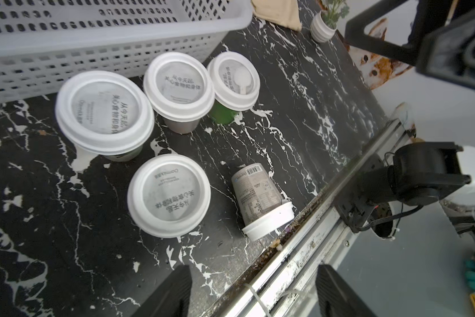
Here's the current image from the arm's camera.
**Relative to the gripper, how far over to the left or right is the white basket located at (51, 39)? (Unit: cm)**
Left 14.5 cm.

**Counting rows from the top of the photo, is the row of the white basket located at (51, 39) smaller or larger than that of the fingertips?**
Smaller.

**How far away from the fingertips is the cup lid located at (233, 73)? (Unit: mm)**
222 mm.

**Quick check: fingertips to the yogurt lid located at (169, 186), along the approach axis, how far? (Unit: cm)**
8.8 cm.

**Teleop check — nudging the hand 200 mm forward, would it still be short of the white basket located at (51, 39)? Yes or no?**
No.

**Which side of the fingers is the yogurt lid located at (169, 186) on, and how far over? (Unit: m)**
Left 0.080 m.

